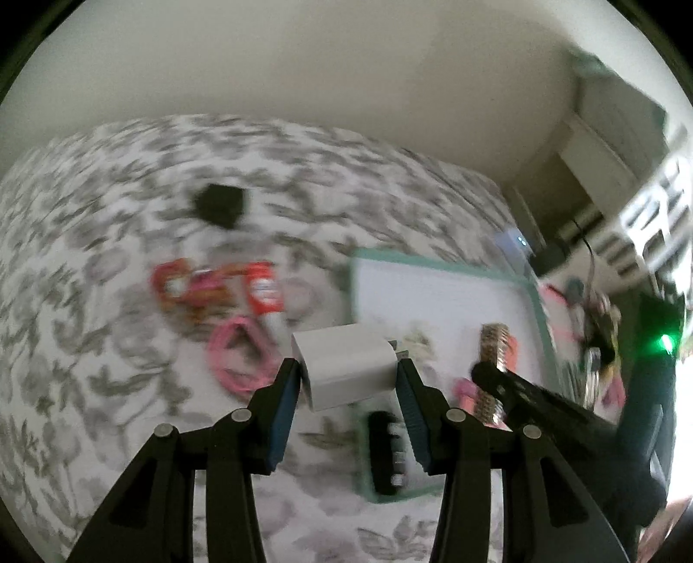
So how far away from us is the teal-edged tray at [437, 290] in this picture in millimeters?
303

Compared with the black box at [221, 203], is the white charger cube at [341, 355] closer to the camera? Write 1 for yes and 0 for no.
1

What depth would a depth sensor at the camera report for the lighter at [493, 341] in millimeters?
183

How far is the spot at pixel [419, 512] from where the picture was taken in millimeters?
187

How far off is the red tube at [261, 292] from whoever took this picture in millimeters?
226

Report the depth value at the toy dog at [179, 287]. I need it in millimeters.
194

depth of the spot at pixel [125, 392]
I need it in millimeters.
164

